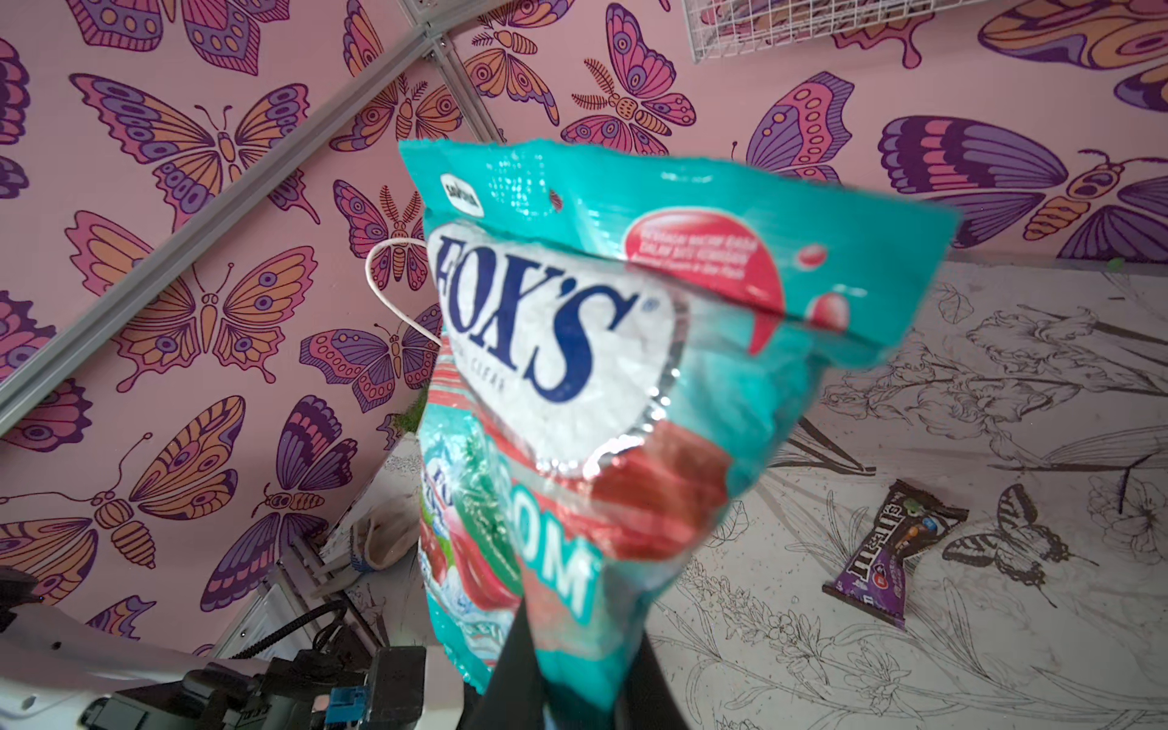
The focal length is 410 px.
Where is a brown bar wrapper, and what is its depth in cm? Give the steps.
Pixel: (895, 555)
Opposite edges: (862, 609), (928, 492)
Span in the image = √((928 - 862)² + (609 - 492)²) = 134 px
Real span ≈ 11.2 cm
Distance = focal length × real span / span in the image = 410 × 11.2 / 134 = 34.3 cm
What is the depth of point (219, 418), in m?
0.578
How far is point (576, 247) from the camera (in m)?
0.080
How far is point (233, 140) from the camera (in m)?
0.530
